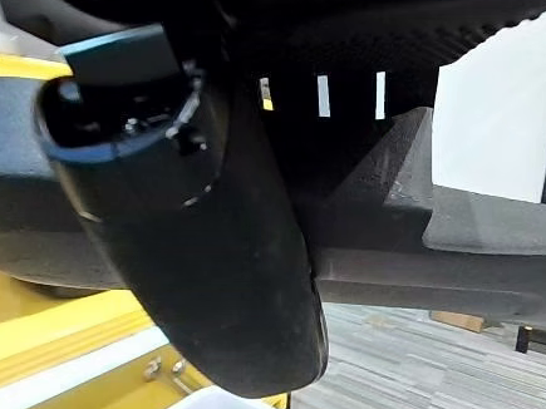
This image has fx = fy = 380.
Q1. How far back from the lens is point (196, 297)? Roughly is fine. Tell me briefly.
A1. Around 0.07 meters.

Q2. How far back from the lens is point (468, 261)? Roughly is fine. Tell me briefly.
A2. Around 0.08 meters.

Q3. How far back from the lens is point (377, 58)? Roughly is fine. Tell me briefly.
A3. Around 0.06 meters.

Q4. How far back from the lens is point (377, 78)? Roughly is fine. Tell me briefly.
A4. Around 0.08 meters.

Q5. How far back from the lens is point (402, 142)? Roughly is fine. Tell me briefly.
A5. Around 0.08 meters.

